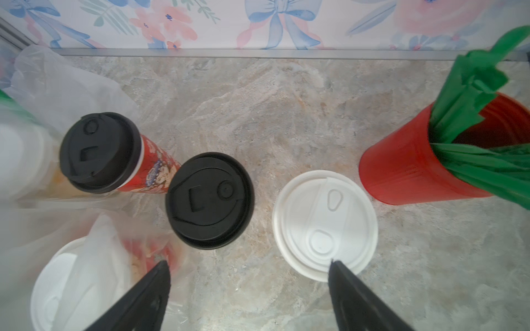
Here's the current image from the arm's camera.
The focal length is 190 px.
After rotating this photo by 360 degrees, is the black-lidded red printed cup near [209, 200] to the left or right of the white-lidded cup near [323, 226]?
left

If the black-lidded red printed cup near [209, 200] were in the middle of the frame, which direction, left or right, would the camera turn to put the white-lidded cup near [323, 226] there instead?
right

